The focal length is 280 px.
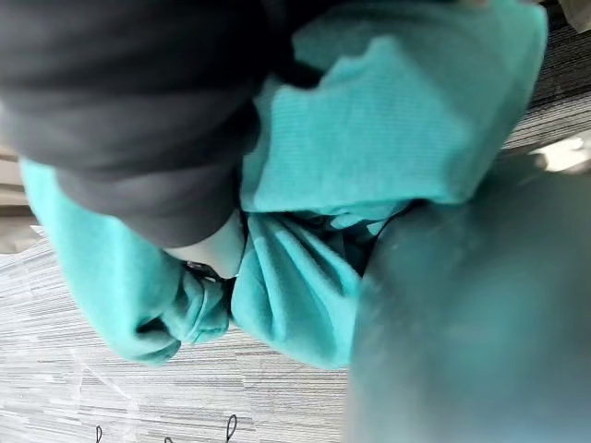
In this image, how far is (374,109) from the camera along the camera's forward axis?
3.71 inches

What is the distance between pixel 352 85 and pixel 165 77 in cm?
5.3

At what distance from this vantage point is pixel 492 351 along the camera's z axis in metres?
0.10

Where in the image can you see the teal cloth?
(370, 130)

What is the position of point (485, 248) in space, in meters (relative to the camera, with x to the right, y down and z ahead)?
(0.094, 0.008, 0.132)

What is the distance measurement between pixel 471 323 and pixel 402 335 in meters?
0.03

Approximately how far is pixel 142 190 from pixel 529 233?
0.16 meters

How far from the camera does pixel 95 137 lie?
0.07m

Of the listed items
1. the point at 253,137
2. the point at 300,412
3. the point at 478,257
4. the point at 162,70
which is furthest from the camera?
the point at 300,412

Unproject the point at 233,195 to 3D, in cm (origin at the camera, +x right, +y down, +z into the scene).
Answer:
(-2.2, -1.5, 10.9)

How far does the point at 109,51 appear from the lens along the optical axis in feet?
0.17

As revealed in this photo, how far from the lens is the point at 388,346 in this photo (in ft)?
0.48

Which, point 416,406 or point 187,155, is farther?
point 416,406

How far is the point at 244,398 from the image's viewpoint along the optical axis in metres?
0.83

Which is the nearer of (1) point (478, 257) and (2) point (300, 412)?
(1) point (478, 257)

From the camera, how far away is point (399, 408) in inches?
4.89

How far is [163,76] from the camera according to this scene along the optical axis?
0.06m

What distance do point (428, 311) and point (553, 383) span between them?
0.171 ft
